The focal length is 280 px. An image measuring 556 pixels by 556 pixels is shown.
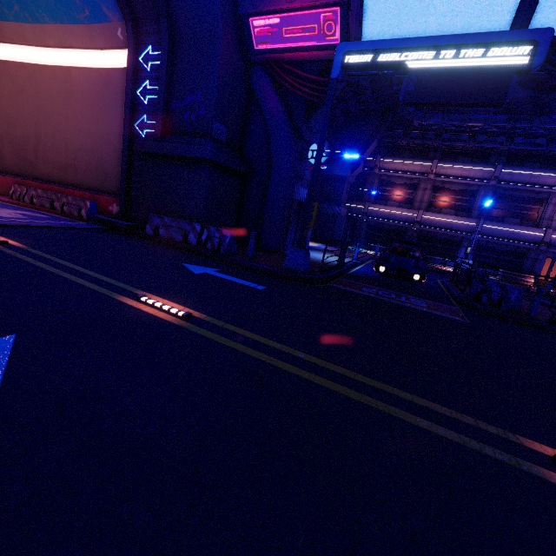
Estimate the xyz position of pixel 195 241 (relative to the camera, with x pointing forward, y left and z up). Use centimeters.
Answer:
(1138, 336, 151)

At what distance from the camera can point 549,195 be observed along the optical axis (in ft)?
76.5

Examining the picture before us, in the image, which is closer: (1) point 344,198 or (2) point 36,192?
(2) point 36,192

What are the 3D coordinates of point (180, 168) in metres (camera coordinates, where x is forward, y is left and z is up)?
(12.19, 4.28, 4.78)

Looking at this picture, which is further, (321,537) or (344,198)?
(344,198)

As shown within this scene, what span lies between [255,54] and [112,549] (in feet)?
51.3

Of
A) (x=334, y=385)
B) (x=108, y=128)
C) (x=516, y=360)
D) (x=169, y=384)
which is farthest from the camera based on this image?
(x=108, y=128)

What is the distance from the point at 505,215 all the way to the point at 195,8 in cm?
2796

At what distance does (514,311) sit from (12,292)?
45.5ft

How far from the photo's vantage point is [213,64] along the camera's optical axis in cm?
1137

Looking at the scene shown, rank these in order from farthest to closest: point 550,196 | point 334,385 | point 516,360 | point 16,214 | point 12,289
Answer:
point 550,196
point 16,214
point 516,360
point 12,289
point 334,385

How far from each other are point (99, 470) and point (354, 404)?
2.55 metres

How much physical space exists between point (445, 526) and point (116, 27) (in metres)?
19.7

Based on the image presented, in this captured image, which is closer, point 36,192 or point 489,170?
point 36,192

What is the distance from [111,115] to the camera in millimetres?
14711

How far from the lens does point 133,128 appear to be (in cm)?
1355

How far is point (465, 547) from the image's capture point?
1.94 meters

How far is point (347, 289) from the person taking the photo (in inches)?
370

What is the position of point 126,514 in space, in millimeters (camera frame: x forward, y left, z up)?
(1758, 959, -1497)

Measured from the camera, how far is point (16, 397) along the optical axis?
249cm

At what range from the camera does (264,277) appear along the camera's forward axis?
8.91 metres

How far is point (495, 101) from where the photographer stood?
23.5ft

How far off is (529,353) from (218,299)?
23.5ft
